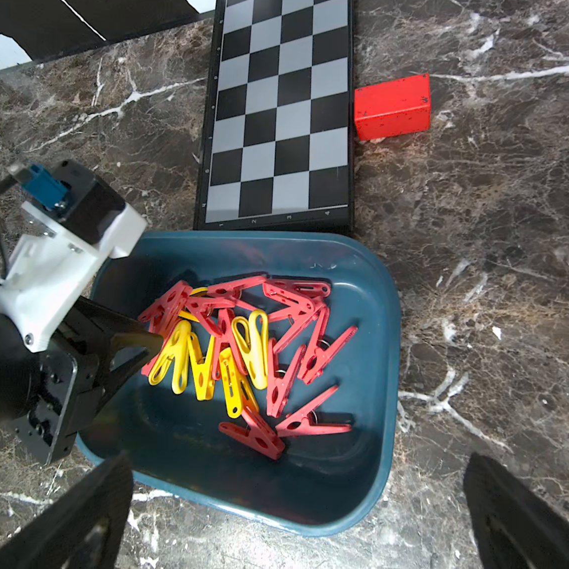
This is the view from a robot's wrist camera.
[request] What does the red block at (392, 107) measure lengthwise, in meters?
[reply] 0.058
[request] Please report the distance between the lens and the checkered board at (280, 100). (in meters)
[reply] 0.303
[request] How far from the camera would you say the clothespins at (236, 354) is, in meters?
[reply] 0.282
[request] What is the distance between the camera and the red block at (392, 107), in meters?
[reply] 0.266
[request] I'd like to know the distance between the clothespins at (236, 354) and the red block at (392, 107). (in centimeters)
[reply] 22.4
